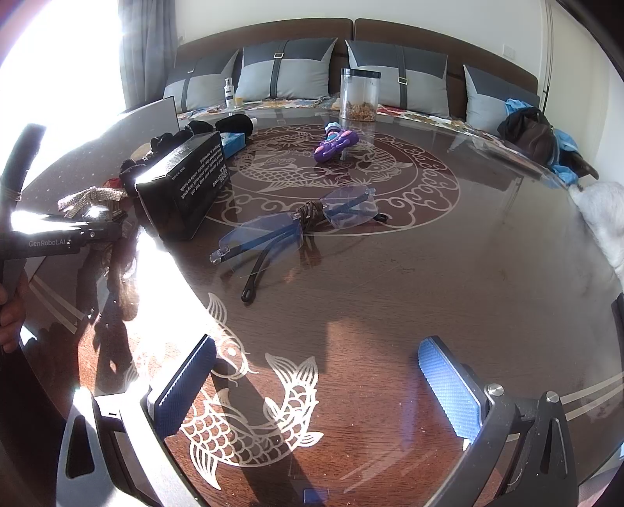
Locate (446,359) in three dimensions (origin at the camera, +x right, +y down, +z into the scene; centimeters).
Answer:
(5.4, 3.8, 8.4)

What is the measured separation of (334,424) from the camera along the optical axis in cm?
9.0

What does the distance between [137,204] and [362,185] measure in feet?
0.84

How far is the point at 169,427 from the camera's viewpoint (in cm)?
5.7

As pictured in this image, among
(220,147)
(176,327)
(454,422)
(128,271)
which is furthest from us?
(220,147)

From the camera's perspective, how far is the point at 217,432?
0.275ft

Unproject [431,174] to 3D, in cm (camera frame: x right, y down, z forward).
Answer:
(14.5, -11.8, 26.0)

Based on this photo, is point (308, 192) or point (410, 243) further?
point (308, 192)

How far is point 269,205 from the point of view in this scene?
7.94 inches

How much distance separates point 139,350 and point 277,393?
8.7 centimetres

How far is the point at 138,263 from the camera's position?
0.508 feet

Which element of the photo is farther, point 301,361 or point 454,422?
point 301,361

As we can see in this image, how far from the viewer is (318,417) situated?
0.09m

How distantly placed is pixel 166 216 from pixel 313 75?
1.29 metres

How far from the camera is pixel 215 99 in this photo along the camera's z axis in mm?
1110

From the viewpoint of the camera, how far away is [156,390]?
0.06m

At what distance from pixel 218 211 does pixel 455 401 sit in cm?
21.5
